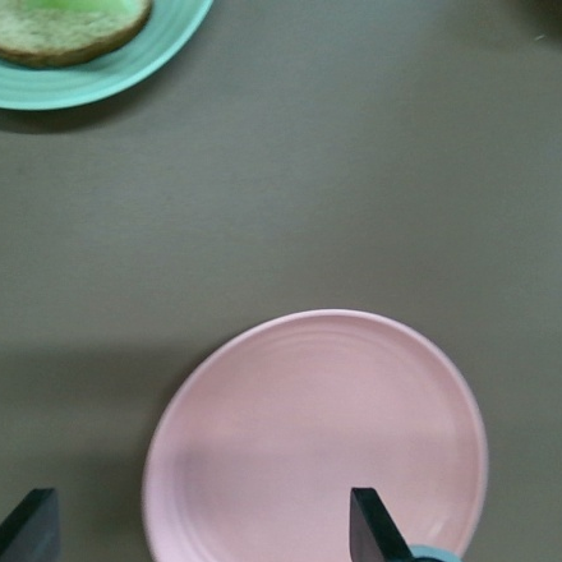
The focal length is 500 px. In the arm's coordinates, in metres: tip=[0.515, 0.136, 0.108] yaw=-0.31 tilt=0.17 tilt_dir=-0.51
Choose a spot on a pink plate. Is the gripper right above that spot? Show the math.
Pink plate: pixel (317, 461)
Going straight down, the gripper lands at: (186, 410)
Error right in the picture ≈ 0.078 m
Error up in the picture ≈ -0.043 m
Picture right, in the arm's axes = (cos(yaw), sin(yaw)) = (cos(-0.31), sin(-0.31)) = (0.952, -0.305)
Picture up, in the arm's axes = (-sin(yaw), cos(yaw)) = (0.305, 0.952)
Move = error right × picture right + error up × picture up = 0.078 × (0.952, -0.305) + (-0.043) × (0.305, 0.952) = (0.061, -0.065) m
Target = tip + move = (0.515, 0.136) + (0.061, -0.065) = (0.576, 0.071) m
Distance to move = √(0.061² + (-0.065)²) = 0.089 m
Lined up (within 0.02 m)? 0.089 ≥ 0.02, so no
